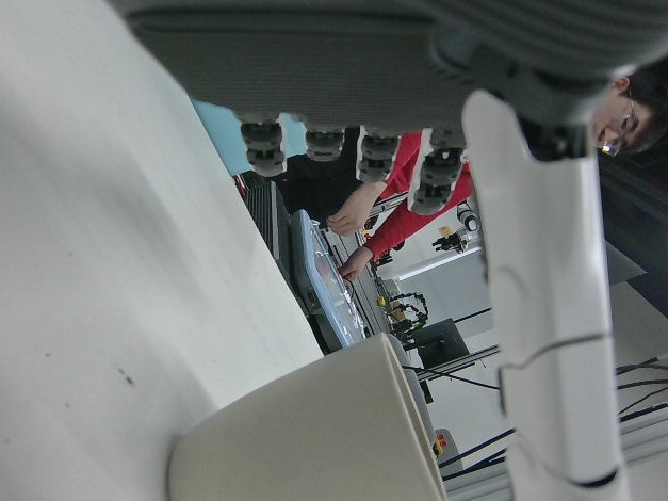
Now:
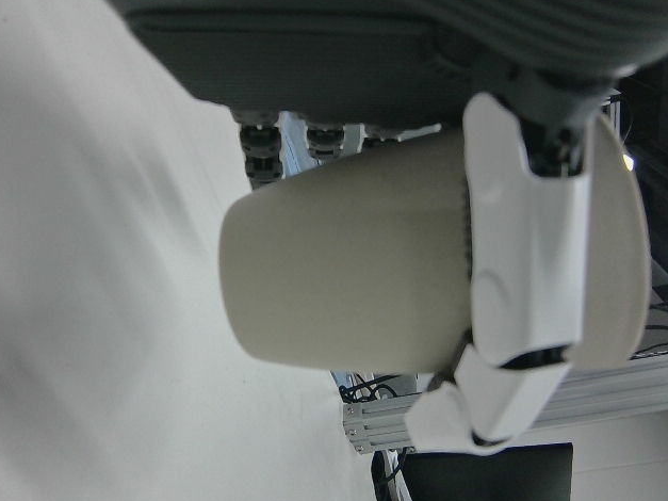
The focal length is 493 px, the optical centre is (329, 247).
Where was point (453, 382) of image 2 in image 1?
on the gripper
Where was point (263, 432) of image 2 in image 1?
out of view
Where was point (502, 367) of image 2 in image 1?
on the gripper
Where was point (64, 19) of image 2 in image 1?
[230, 326]
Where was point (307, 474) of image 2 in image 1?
out of view
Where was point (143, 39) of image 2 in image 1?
on the gripper
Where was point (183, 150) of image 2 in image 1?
[287, 360]
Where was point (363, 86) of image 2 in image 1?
on the gripper
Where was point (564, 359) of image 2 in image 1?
on the gripper
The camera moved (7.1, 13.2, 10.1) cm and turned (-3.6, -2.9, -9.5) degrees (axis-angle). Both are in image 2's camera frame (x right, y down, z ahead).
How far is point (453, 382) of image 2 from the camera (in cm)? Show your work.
Same point in image 1: it moves with the camera, so can't triangulate
Estimated depth ≈ 10.1 cm
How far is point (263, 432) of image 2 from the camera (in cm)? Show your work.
Same point in image 1: out of view, so can't triangulate
Estimated depth ≈ 37.6 cm
